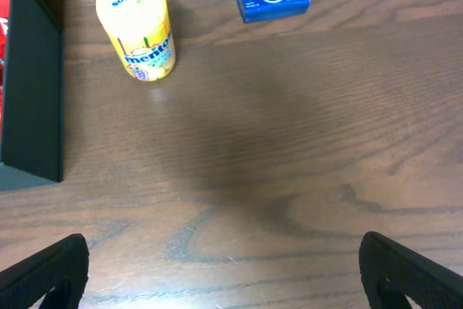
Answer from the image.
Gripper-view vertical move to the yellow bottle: up
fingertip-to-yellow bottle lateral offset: left by 6.8 centimetres
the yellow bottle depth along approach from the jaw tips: 16.9 centimetres
